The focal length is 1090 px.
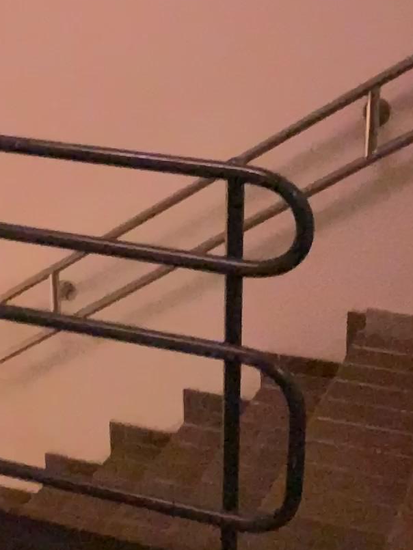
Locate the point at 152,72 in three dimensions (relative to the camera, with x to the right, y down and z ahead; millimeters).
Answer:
(-161, -603, 3223)

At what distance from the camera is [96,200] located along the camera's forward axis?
3532mm

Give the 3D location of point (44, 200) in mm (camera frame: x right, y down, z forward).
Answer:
(-530, -245, 3567)

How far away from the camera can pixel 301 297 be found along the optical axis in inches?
133

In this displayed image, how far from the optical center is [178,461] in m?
3.31

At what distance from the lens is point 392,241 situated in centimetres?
316

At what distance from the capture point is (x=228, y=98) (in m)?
3.16

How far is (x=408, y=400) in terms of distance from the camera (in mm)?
2947

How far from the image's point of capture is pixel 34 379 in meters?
3.86

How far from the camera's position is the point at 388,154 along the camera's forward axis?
3.06m

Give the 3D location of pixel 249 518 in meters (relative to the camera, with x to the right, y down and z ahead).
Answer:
(0.08, 0.48, 2.17)

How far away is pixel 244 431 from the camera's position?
2124 millimetres
